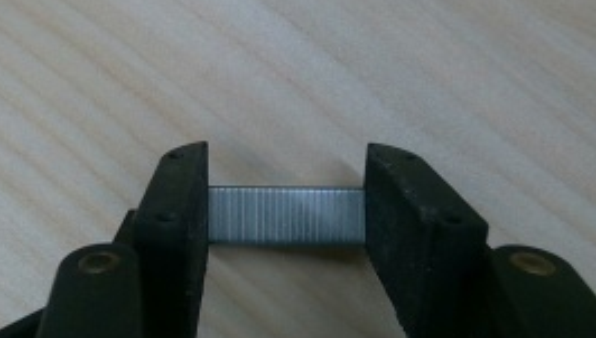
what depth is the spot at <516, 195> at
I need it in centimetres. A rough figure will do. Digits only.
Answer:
12
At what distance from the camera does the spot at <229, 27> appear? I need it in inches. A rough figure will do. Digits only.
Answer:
5
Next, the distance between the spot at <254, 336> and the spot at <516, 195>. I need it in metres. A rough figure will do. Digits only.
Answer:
0.07
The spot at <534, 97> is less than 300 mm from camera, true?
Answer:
yes
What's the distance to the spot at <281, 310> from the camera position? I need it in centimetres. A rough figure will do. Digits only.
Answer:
11
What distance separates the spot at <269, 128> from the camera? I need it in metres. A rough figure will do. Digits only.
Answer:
0.12
